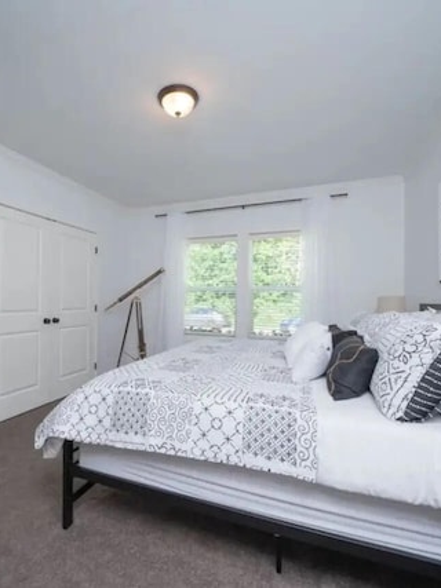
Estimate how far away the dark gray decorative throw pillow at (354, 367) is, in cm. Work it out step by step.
Edge pixels: (358, 334), (338, 400)
True size: about 31.0 cm
Size in pixels = sqrt((358 - 338)^2 + (400 - 334)^2) = 69 px
Focal length: about 320 px
Distance from the camera = focal length * true size / size in pixels = 320 * 31.0 / 69 = 143.8 cm
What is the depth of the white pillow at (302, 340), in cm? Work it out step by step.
Edge pixels: (285, 362), (326, 325)
True size: about 34.7 cm
Size in pixels = sqrt((326 - 285)^2 + (362 - 325)^2) = 55 px
Distance from the camera = focal length * true size / size in pixels = 320 * 34.7 / 55 = 201.9 cm
